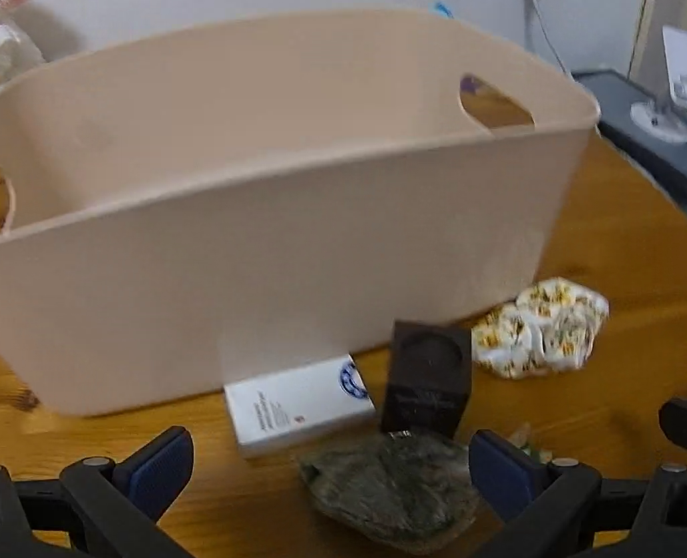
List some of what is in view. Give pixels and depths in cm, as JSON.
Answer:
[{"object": "patterned scrunchie", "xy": [543, 326], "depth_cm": 22.6}, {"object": "beige basket", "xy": [259, 254], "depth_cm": 16.5}, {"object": "white box", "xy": [299, 412], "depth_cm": 20.1}, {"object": "greenish pouch", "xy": [392, 491], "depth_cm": 16.1}, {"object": "dark cube", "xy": [427, 378], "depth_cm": 18.0}]

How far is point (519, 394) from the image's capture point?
8.81 inches

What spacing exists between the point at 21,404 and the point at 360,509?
7.19 inches

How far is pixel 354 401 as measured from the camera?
8.08 inches

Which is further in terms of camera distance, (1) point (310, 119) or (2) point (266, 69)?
(1) point (310, 119)

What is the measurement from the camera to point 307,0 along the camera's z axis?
0.560 metres

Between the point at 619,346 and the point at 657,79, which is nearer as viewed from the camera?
the point at 619,346

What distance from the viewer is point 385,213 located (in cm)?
17.2

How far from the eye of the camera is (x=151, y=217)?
0.139 meters

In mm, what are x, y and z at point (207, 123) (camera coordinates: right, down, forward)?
(-93, -108, 323)

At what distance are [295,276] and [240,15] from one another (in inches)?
20.21

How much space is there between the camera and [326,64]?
324 millimetres

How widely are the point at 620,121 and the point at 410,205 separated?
0.546m

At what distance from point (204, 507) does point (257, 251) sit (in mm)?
107

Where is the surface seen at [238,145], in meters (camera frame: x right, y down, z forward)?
(-0.074, -0.096, 0.341)

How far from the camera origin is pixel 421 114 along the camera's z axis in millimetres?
345

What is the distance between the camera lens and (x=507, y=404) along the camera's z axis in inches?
8.64

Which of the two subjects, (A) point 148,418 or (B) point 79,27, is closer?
(A) point 148,418
